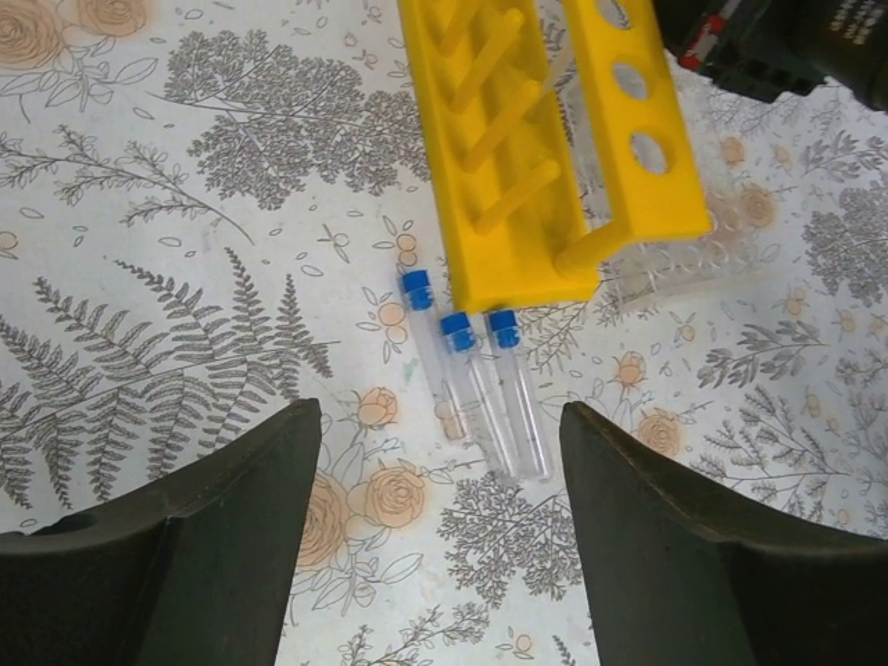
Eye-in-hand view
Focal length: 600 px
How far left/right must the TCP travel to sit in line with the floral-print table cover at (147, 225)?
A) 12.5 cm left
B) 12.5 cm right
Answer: A)
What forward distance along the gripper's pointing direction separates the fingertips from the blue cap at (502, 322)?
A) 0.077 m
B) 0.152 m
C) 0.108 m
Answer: C)
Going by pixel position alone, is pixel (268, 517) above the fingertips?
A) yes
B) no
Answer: B)
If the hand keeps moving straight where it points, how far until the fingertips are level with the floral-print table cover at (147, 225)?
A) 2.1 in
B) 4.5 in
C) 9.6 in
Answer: B)
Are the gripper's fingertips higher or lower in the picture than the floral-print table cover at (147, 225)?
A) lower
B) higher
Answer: A)
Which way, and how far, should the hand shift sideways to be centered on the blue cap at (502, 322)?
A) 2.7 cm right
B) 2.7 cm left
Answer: A)
